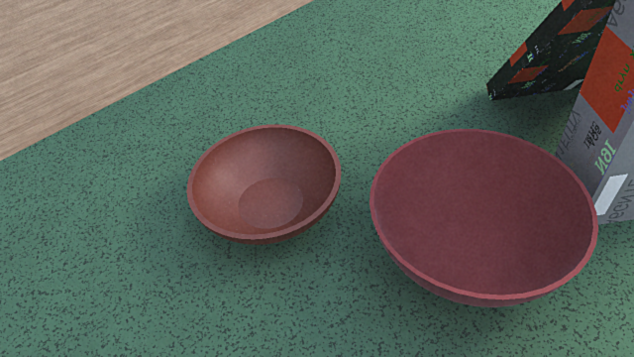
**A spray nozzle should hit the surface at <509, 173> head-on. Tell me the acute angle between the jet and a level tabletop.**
31°

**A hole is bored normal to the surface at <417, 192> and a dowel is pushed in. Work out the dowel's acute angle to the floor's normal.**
49°

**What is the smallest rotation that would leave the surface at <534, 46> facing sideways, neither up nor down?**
0°

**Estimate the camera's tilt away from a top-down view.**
43°

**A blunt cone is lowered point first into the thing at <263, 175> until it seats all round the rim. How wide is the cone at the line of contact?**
119 millimeters

